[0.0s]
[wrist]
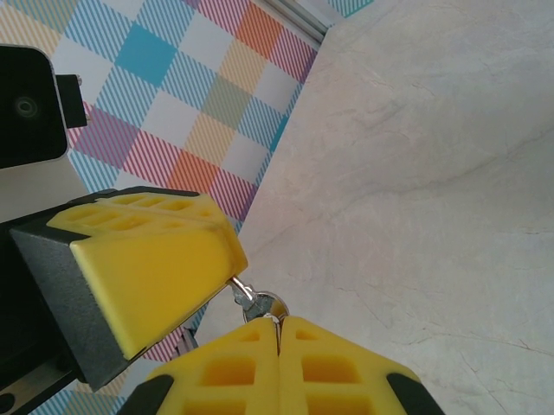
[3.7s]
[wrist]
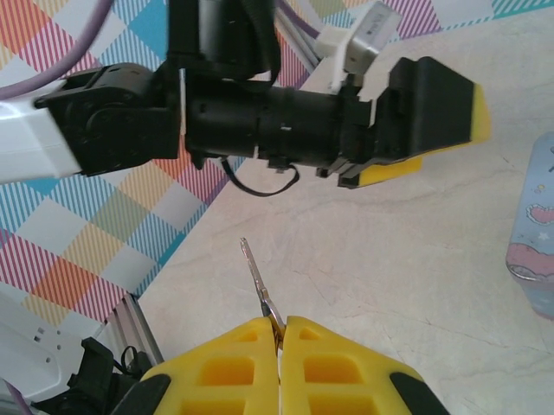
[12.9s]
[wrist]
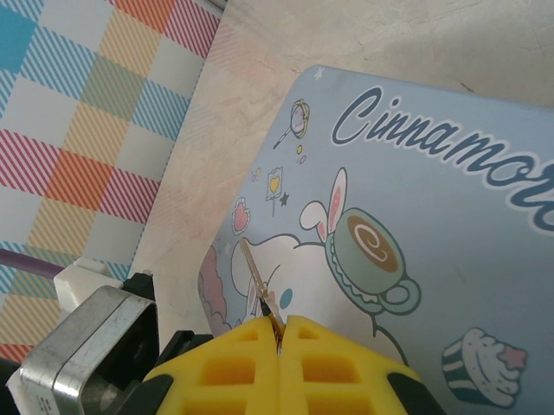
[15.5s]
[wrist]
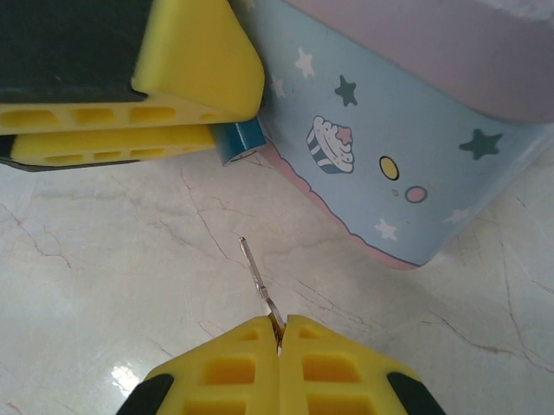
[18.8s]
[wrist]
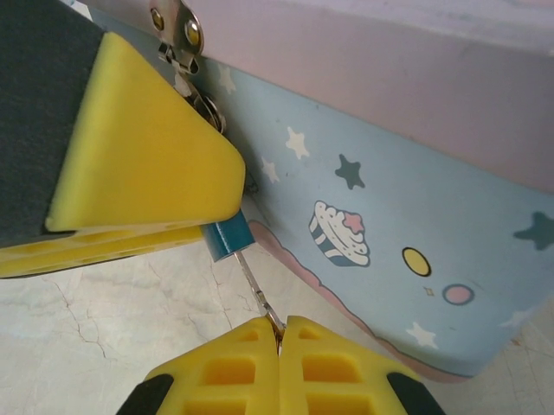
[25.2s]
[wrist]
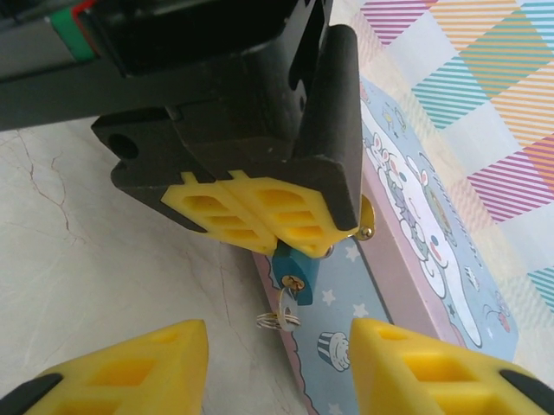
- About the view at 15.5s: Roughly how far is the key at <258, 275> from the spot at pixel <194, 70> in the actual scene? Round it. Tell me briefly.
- Roughly 10 cm in a straight line.
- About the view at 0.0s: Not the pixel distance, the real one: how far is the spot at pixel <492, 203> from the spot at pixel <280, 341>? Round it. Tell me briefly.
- ~27 cm
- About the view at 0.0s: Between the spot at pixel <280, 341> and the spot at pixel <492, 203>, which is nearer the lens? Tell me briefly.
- the spot at pixel <280, 341>
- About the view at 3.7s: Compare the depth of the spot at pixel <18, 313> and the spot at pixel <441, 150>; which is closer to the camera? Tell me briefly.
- The spot at pixel <441, 150>.
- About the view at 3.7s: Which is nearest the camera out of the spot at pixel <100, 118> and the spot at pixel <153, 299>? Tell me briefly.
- The spot at pixel <100, 118>, I think.
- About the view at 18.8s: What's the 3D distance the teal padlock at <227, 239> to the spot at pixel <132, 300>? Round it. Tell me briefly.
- About 14 cm.
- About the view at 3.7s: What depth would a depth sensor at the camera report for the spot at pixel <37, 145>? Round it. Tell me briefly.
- 22 cm.
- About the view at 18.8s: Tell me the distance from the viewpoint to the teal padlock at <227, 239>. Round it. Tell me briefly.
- Estimated at 8 cm.
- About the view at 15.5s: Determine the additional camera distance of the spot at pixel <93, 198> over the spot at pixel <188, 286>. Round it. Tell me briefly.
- Just about 3 cm.
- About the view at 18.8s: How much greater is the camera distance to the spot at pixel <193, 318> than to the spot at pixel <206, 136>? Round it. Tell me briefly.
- 10 cm.
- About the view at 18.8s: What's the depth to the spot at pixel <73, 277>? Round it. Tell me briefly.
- Its depth is about 22 cm.
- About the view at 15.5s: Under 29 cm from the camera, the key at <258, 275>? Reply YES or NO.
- YES
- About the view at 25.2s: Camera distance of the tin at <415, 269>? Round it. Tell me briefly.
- Roughly 14 cm from the viewpoint.
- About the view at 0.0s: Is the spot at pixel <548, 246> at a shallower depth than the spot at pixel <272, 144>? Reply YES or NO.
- YES
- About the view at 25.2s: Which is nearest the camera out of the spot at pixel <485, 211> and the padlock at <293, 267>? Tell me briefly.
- That's the padlock at <293, 267>.
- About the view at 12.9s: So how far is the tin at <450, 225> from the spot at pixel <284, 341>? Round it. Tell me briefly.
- Best guess: 5 cm.
